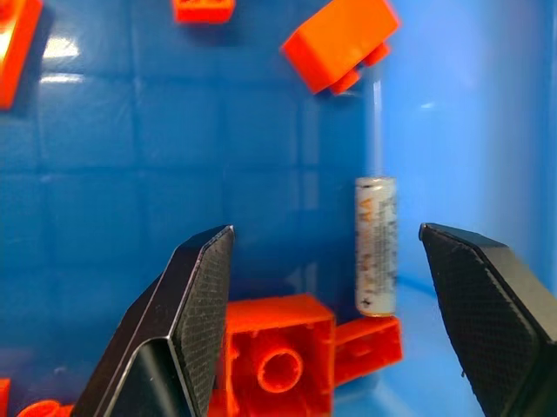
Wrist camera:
position of the small silver-grey battery wrt camera, x right, y forward, z up, units centimetres?
(3.5, 11.7, -1.3)
